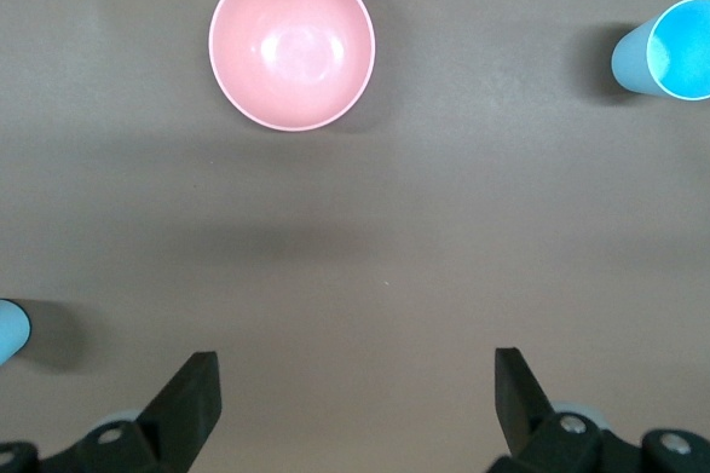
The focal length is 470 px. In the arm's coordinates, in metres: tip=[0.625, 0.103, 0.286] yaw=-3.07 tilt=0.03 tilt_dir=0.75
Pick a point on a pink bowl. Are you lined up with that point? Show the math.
Pink bowl: pixel (292, 30)
Going straight down, the gripper lands at: (382, 206)
Error right in the image ≈ -0.078 m
Error up in the image ≈ 0.162 m
Image right, in the arm's axes = (cos(yaw), sin(yaw)) = (cos(-3.07), sin(-3.07)) = (-0.997, -0.072)
Image up, in the arm's axes = (-sin(yaw), cos(yaw)) = (0.072, -0.997)
Move = error right × image right + error up × image up = -0.078 × (-0.997, -0.072) + 0.162 × (0.072, -0.997) = (0.089, -0.156) m
Goal = tip + move = (0.625, 0.103) + (0.089, -0.156) = (0.714, -0.053) m
Distance to move = √(0.089² + (-0.156)²) = 0.180 m
Lined up (within 0.02 m)? 0.180 ≥ 0.02, so no
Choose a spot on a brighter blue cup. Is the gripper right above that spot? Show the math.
Brighter blue cup: pixel (686, 55)
Going straight down, the gripper lands at: (382, 206)
Error right in the image ≈ 0.268 m
Error up in the image ≈ 0.136 m
Image right, in the arm's axes = (cos(yaw), sin(yaw)) = (cos(-3.07), sin(-3.07)) = (-0.997, -0.072)
Image up, in the arm's axes = (-sin(yaw), cos(yaw)) = (0.072, -0.997)
Move = error right × image right + error up × image up = 0.268 × (-0.997, -0.072) + 0.136 × (0.072, -0.997) = (-0.257, -0.155) m
Goal = tip + move = (0.625, 0.103) + (-0.257, -0.155) = (0.368, -0.052) m
Distance to move = √((-0.257)² + (-0.155)²) = 0.300 m
Lined up (within 0.02 m)? 0.300 ≥ 0.02, so no
